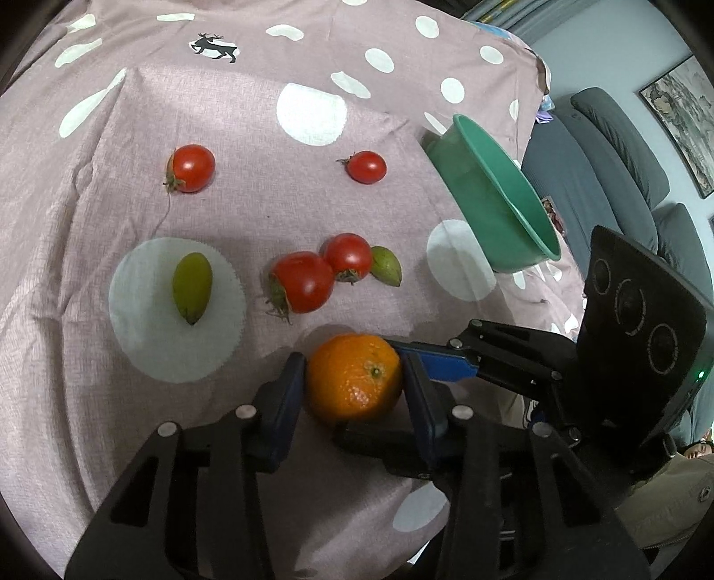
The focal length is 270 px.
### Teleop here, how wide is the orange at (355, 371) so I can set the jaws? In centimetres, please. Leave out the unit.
3.9

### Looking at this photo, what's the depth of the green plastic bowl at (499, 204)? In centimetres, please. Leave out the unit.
20.4

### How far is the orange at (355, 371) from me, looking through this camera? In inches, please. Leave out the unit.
4.0

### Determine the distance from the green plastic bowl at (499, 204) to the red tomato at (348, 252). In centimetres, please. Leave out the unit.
15.0

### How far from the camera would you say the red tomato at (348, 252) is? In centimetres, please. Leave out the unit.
14.4

